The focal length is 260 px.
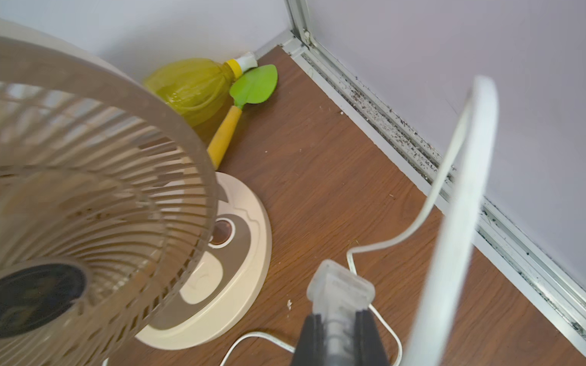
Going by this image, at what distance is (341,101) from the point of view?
16.86 inches

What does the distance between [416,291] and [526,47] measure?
251mm

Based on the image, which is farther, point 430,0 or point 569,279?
point 569,279

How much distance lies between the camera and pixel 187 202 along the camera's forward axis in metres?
0.212

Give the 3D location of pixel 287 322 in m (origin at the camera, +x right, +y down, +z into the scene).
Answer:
(-0.004, 0.164, 0.325)

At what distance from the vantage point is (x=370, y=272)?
315 millimetres

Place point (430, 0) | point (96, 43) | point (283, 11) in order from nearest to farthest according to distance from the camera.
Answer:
point (430, 0)
point (96, 43)
point (283, 11)

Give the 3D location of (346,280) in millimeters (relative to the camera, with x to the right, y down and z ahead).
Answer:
(23, 38, 106)

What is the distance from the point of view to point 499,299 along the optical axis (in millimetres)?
264

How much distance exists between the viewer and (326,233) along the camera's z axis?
0.348m

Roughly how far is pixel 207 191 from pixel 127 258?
6.8 centimetres

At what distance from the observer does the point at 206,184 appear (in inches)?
8.36

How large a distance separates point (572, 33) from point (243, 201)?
0.357 meters

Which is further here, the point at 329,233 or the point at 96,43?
the point at 96,43

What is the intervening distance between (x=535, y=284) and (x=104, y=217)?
0.430 meters

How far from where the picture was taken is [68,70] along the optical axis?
0.135 meters

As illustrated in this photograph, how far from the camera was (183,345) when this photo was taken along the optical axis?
332 millimetres

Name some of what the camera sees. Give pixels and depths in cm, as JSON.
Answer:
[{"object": "white plug", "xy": [340, 288], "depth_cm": 10.2}]
